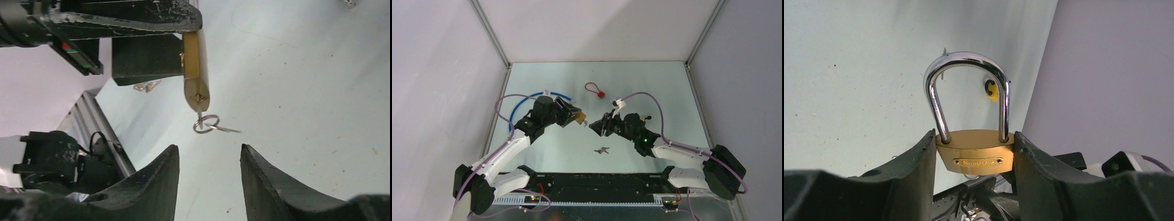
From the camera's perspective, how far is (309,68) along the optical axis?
1.052 ft

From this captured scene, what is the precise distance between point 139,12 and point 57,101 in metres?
0.61

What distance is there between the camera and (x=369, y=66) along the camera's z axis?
0.28 m

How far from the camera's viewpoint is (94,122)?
596mm

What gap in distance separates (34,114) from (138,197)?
0.71 m

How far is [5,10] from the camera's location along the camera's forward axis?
17.8 centimetres

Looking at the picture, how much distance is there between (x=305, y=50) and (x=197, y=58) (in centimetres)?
24.0

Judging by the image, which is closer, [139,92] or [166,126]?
[166,126]

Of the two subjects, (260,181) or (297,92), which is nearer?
(260,181)

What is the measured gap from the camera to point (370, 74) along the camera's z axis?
0.891ft

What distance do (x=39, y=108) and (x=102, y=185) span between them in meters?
0.35

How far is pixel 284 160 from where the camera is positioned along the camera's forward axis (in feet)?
0.96

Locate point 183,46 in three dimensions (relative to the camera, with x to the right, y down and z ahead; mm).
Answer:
(-7, -38, 156)

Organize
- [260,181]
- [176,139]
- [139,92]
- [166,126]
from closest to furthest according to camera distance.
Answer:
[260,181] < [176,139] < [166,126] < [139,92]

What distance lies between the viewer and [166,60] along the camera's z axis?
21.2 centimetres

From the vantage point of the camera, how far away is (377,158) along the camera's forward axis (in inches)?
9.26

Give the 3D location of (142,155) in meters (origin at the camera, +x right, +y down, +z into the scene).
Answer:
(-0.093, 0.080, 0.453)

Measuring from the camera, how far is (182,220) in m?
0.35

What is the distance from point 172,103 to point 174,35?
0.25 m

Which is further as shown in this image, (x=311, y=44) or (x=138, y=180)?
(x=311, y=44)

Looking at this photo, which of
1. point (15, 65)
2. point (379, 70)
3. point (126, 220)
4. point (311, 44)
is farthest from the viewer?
point (15, 65)

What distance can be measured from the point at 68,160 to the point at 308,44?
383mm

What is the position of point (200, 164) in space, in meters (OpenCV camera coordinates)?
(0.009, 0.078, 0.367)
